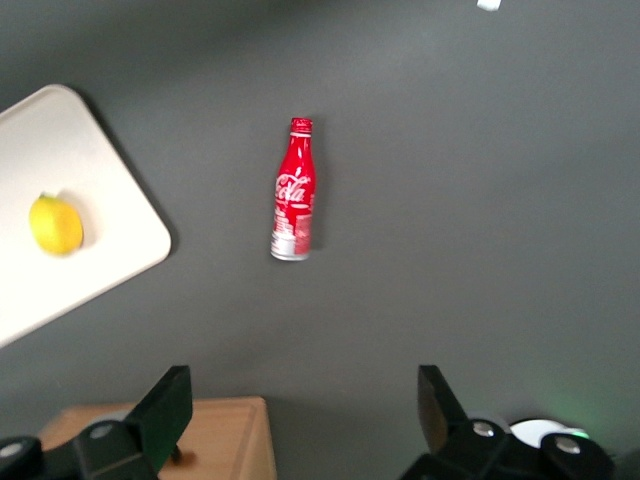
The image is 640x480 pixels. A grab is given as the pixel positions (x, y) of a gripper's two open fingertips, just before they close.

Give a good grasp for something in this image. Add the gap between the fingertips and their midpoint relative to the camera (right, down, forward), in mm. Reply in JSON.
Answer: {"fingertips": [[26, 210], [83, 200]], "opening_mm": 79, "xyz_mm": [-360, -47, 509]}

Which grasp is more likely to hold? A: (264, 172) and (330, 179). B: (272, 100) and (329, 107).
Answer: A

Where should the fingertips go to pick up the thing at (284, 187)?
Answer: [[269, 186], [322, 192]]

